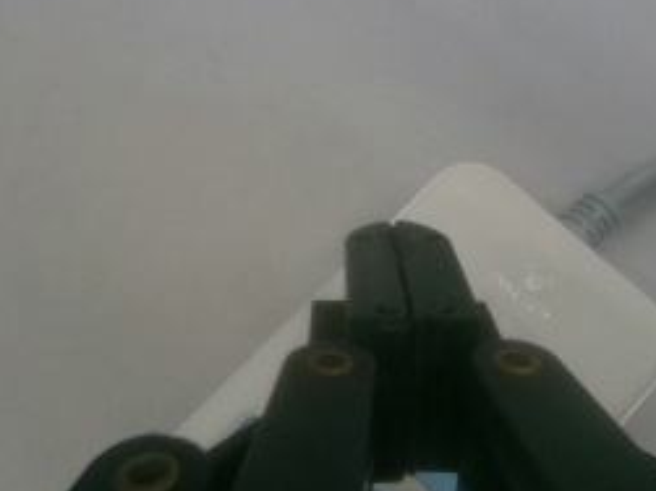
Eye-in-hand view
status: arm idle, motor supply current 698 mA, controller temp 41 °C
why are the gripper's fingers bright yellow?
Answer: they're not yellow, the gripper's fingers are black.
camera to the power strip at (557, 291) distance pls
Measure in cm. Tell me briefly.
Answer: It's about 13.3 cm away.
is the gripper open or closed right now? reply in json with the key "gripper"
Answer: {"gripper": "closed"}
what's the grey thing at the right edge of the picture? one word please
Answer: cable
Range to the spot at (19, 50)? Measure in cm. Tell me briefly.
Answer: Close to 19.6 cm.
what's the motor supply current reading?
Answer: 698 mA
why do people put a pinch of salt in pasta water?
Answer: it seasons the pasta as it cooks so it doesn't taste bland.
